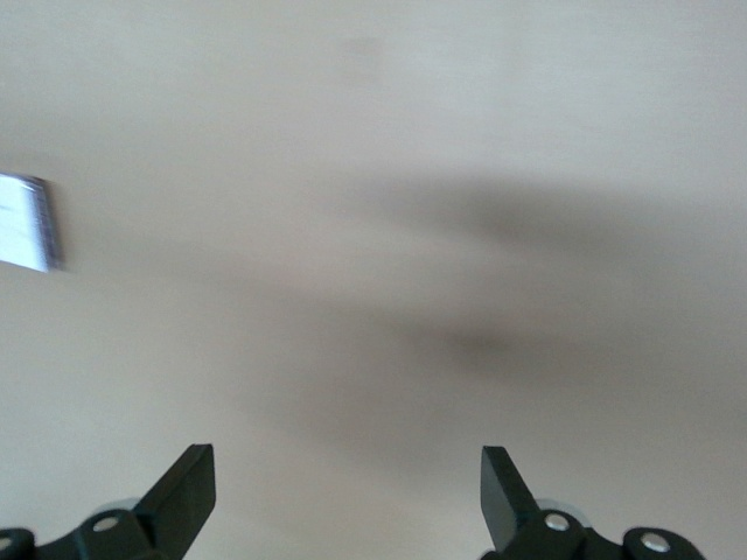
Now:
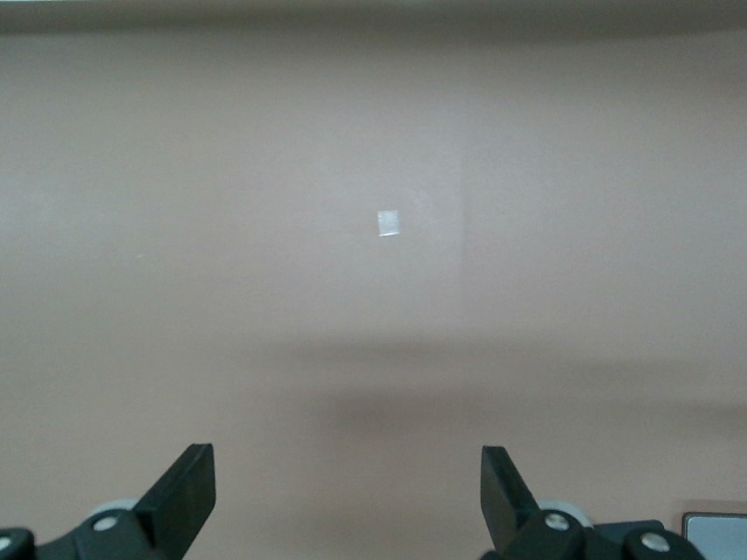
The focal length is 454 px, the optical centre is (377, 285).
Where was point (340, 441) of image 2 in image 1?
[265, 401]
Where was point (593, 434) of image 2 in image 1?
[657, 499]
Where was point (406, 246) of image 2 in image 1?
[388, 118]
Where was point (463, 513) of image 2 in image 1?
[422, 534]
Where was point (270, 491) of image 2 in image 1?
[182, 434]
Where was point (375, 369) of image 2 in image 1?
[318, 317]
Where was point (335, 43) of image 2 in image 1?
out of view
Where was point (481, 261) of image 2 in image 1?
[526, 167]
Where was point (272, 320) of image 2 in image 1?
[176, 214]
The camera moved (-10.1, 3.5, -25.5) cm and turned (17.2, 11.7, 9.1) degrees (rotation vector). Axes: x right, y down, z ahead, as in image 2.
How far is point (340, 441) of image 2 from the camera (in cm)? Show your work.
Match in image 1: (265, 401)
Lens distortion: small
With the camera's turn undone = (265, 401) rotated by (-17.2, -11.7, -9.1) degrees = (171, 610)
Shift in x = 171 - 340 = -169 px
Pixels from centre = 171 - 377 = -206 px
Depth = (focal length × move right - pixels from centre × move ahead) / shift = (454 × (-10.1) - (-206) × (-25.5)) / (-169) = (-4585.4 - 5253) / (-169) = -9838.4 / (-169) = 58.2 cm
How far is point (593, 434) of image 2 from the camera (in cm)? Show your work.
Match in image 1: (657, 499)
Lens distortion: small
With the camera's turn undone = (657, 499) rotated by (-17.2, -11.7, -9.1) degrees = (622, 611)
Shift in y = 611 - 434 = 177 px
Pixels from centre = 611 - 285 = 326 px
Depth = (focal length × move down - pixels from centre × move ahead) / shift = (454 × 3.5 - 326 × (-25.5)) / 177 = (1589 - (-8313)) / 177 = 9902 / 177 = 55.9 cm
